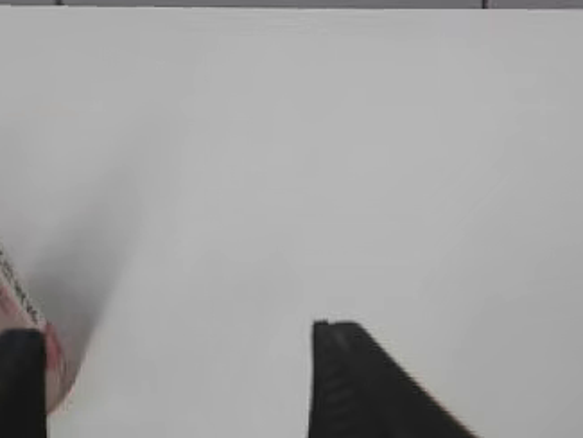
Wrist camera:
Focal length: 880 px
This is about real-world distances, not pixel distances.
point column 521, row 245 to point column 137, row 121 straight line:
0.277 meters.
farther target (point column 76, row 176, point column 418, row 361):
Point column 76, row 176.
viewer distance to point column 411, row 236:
0.521 meters.
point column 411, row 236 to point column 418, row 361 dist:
0.084 meters.
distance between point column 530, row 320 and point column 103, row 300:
0.240 meters.
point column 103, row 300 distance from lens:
0.522 meters.
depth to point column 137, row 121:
0.623 meters.
